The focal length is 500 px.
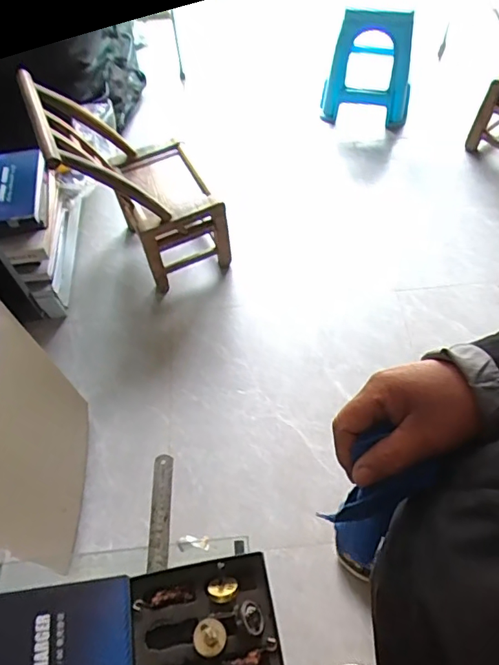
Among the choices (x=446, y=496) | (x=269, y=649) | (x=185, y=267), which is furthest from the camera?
(x=185, y=267)

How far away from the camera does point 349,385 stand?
1.65 meters

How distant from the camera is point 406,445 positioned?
362mm

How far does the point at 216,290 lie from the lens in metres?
1.85

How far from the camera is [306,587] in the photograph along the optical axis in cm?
131.3

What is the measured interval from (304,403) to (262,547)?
1.481ft

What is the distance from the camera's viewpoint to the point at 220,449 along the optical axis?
152.3cm

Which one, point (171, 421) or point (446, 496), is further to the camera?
point (171, 421)

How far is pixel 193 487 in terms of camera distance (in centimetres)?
146.2

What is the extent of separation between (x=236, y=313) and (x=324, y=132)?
3.457 ft

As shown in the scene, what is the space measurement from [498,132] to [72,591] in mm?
2220

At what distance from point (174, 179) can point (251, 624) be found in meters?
1.42

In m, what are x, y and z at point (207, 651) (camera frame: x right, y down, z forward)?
(-0.050, 0.383, 0.599)

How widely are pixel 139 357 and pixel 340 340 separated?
693mm

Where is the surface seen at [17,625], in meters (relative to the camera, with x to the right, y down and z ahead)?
(-0.267, 0.338, 0.575)

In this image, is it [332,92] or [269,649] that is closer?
[269,649]

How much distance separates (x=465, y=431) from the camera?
0.36 metres

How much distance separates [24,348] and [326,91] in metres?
1.69

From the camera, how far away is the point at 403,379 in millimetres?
369

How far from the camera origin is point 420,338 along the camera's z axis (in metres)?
1.72

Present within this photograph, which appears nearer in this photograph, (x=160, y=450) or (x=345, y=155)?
(x=160, y=450)

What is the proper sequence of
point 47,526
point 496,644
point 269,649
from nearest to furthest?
point 496,644 < point 269,649 < point 47,526

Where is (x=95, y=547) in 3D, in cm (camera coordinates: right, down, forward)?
(-42.4, 59.4, 138.1)
